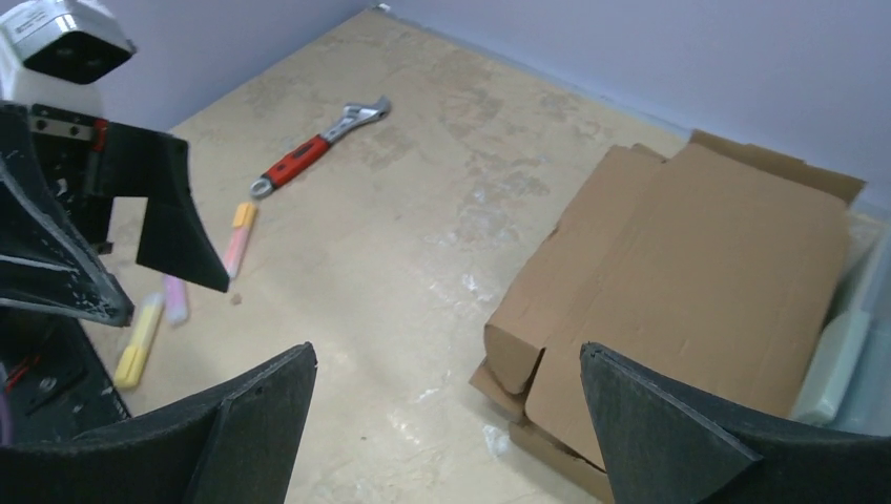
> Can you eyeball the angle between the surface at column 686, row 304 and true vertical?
87 degrees
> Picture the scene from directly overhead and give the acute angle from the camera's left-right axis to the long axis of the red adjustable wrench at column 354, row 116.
43 degrees
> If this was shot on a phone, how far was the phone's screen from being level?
36 degrees
